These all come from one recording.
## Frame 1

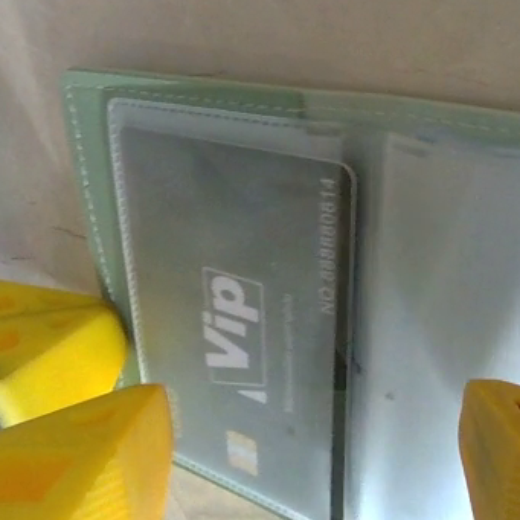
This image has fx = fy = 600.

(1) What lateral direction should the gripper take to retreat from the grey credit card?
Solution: right
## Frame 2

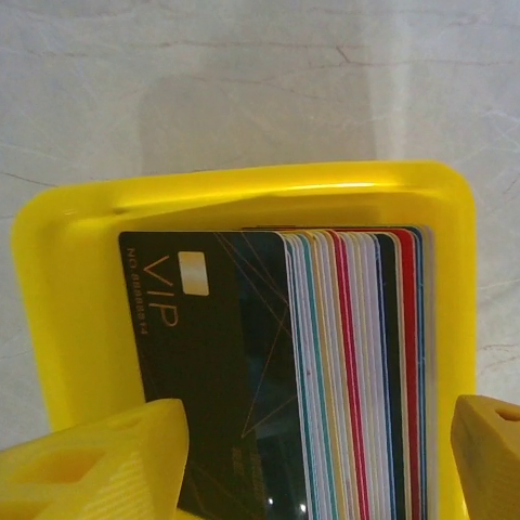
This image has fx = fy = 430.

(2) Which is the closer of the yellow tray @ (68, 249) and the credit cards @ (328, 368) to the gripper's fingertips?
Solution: the credit cards
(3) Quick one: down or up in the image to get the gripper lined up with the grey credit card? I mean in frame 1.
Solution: up
